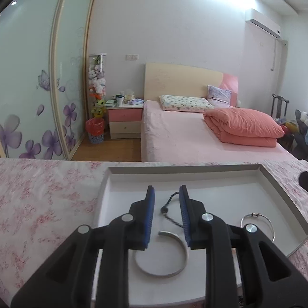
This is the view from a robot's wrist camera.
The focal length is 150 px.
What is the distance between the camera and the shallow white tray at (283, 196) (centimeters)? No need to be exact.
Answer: 19 cm
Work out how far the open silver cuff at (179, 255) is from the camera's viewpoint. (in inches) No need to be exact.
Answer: 6 in
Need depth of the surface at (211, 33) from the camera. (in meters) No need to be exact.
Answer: 1.49 m
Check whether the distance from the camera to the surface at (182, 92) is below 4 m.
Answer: yes
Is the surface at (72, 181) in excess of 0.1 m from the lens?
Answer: yes
